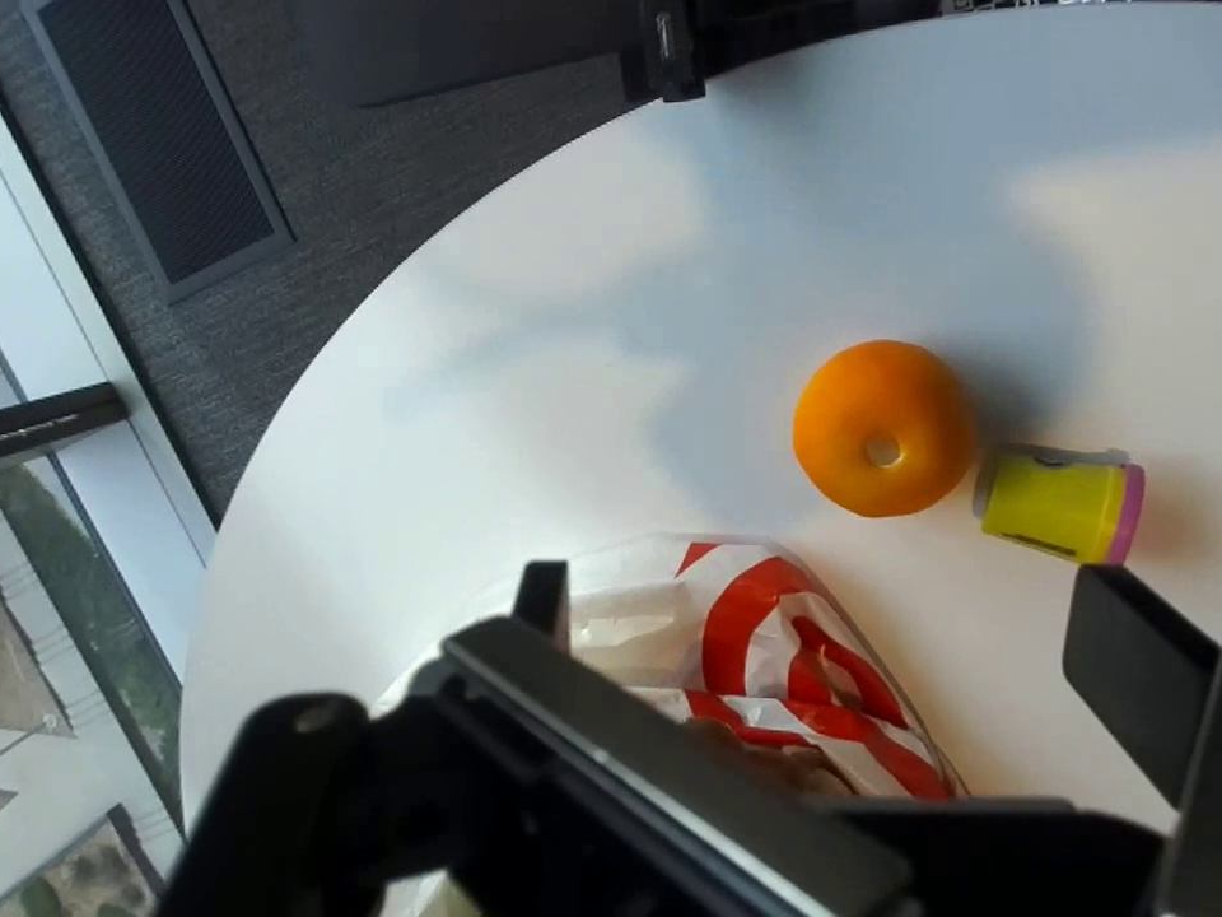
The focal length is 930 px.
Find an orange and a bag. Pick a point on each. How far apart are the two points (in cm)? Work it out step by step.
Orange: at (885, 427), depth ~ 38.2 cm
Bag: at (763, 623), depth ~ 41.5 cm
Offset across the image ~ 9.7 cm
Depth offset = 41.5 - 38.2 = 3.3 cm
Distance = sqrt(offset across the image**2 + depth offset**2) = sqrt(9.7**2 + 3.3**2) = 10.2 cm
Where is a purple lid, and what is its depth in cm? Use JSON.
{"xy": [1129, 515], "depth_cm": 36.4}
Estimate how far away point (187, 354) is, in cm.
160.0
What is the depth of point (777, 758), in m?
0.377
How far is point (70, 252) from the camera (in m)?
1.593
